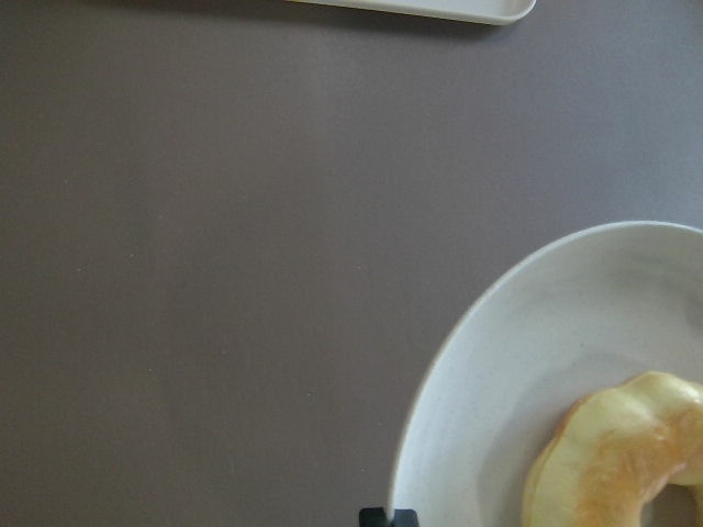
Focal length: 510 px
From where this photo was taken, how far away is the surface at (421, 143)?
32.1 centimetres.
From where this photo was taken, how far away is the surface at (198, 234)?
27.4 centimetres.
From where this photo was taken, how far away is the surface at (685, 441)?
16.8 centimetres.
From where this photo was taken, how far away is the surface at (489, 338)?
17.9 centimetres.
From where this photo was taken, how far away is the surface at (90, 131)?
26.4 centimetres.
